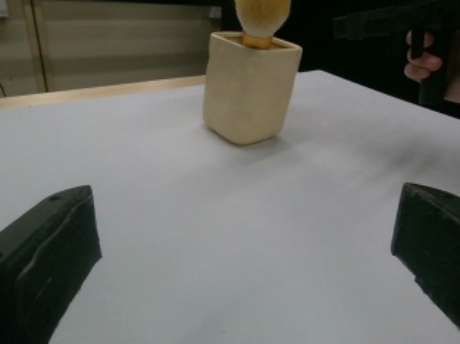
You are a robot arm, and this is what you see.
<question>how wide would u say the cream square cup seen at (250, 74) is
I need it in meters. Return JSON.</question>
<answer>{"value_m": 0.096}</answer>
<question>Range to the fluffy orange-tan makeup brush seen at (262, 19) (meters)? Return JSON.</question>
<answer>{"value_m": 0.278}</answer>
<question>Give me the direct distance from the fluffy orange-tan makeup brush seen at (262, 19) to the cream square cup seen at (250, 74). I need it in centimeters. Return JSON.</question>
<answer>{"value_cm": 5.3}</answer>
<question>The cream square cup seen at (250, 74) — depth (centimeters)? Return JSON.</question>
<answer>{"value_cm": 31.6}</answer>
